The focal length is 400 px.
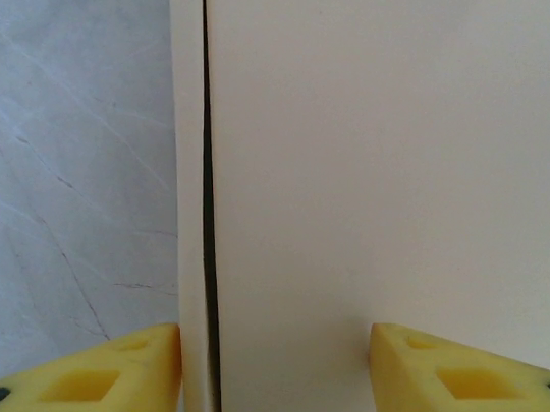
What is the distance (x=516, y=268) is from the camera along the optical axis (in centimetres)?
12.3

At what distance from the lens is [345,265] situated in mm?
115

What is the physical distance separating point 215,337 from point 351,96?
80mm

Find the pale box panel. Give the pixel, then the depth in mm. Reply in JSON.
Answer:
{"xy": [390, 153], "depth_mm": 118}

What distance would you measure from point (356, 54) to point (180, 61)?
52 mm

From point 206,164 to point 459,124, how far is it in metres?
0.077

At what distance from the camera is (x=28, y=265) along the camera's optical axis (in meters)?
0.112

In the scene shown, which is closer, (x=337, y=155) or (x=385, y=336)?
(x=385, y=336)

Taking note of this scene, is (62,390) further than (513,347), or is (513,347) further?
(513,347)

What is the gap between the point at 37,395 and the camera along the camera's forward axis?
63 mm

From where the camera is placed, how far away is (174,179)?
0.395ft

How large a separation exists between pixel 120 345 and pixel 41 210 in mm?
55

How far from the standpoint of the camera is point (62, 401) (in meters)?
0.066

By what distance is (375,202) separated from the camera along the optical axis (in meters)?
0.117

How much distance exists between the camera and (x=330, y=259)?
0.375ft

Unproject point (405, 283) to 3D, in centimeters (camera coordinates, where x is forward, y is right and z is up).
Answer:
(11.7, 3.8, -2.2)

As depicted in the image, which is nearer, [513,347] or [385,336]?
[385,336]

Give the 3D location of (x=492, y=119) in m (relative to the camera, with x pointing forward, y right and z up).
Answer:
(0.123, 0.067, 0.027)
